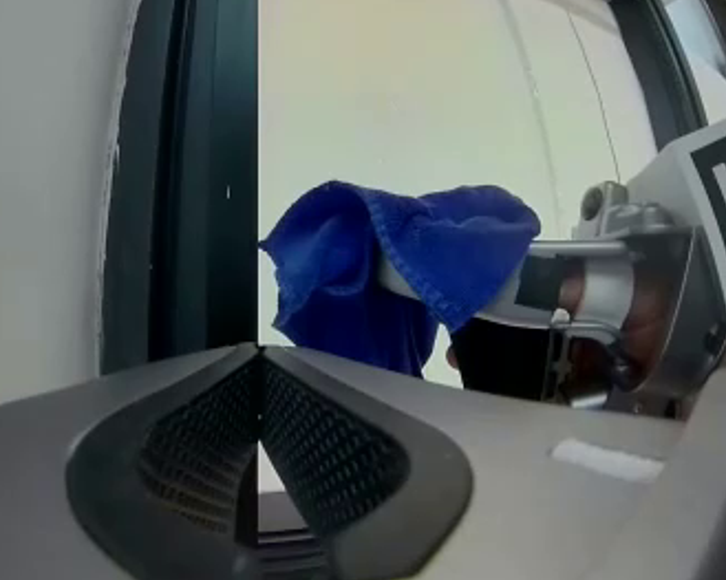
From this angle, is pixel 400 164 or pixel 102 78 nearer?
pixel 102 78

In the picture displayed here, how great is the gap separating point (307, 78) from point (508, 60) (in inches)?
12.10

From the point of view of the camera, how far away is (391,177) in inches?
13.30

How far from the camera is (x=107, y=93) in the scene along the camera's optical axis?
13.9 centimetres

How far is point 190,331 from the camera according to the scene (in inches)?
7.79

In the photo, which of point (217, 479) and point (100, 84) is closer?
point (217, 479)

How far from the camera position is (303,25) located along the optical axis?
286 millimetres

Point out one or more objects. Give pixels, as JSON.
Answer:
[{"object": "cloth", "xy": [393, 265]}]

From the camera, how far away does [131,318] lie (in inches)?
6.77

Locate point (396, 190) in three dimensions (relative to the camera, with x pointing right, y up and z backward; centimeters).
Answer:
(3.7, 9.9, -34.1)

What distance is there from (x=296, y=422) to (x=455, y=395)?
0.046 metres

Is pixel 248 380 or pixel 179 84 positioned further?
pixel 179 84

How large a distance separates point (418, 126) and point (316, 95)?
11.9cm

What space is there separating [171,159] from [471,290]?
0.638ft

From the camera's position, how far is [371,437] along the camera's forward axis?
8.0cm

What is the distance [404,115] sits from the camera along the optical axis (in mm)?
341

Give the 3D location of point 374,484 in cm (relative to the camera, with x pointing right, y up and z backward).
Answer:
(0.4, -4.5, -8.0)

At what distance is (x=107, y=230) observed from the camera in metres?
0.160
